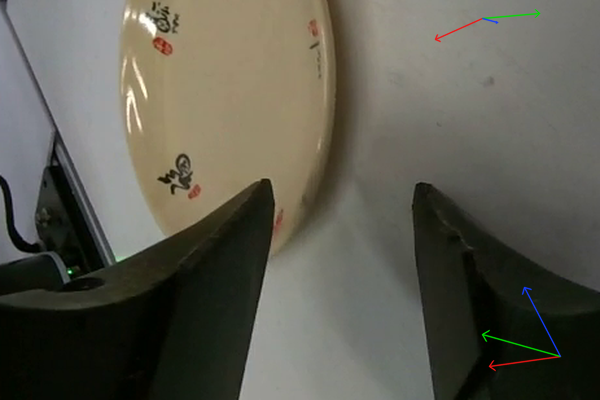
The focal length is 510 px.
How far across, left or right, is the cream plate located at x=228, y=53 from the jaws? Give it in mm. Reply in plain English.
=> With respect to the gripper tips, the lateral displacement of the cream plate located at x=228, y=53 is 50 millimetres to the left.
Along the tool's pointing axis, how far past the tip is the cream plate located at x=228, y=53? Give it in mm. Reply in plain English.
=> The forward distance from the fingertips along the approach axis to the cream plate located at x=228, y=53 is 78 millimetres.
